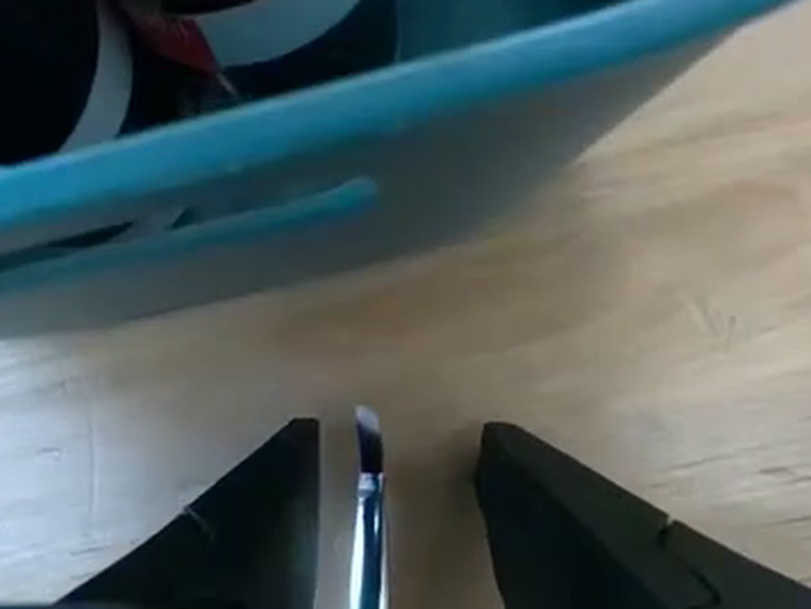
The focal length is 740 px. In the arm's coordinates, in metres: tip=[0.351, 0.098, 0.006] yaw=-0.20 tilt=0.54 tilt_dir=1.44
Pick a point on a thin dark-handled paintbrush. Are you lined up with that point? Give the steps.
Thin dark-handled paintbrush: at (366, 576)
Going straight down, the gripper lands at: (397, 459)
Error right in the image: about -0.005 m
Error up in the image: about -0.016 m
Image right, in the arm's axes = (cos(yaw), sin(yaw)) = (cos(-0.20), sin(-0.20)) = (0.980, -0.199)
Image up, in the arm's axes = (-sin(yaw), cos(yaw)) = (0.199, 0.980)
Move = error right * image right + error up * image up = -0.005 * (0.980, -0.199) + (-0.016) * (0.199, 0.980) = (-0.008, -0.015) m
Target = tip + move = (0.351, 0.098) + (-0.008, -0.015) = (0.343, 0.083) m
Length of the move = sqrt((-0.008)^2 + (-0.015)^2) = 0.017 m
Lined up (within 0.02 m)? 0.017 < 0.02, so yes
